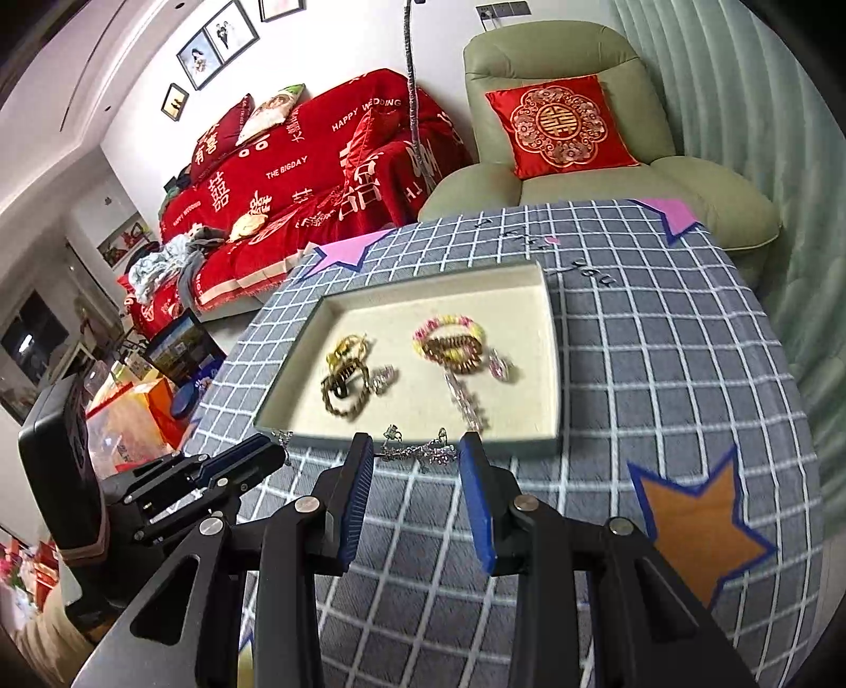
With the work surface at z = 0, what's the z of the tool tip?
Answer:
0.119 m
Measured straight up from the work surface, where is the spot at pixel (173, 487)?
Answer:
0.128 m
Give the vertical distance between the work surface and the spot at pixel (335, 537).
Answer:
0.166 m
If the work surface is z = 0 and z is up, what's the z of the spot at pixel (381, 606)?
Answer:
0.000 m
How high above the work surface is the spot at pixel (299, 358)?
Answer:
0.017 m
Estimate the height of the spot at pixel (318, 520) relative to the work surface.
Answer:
0.165 m
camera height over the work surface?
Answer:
0.233 m
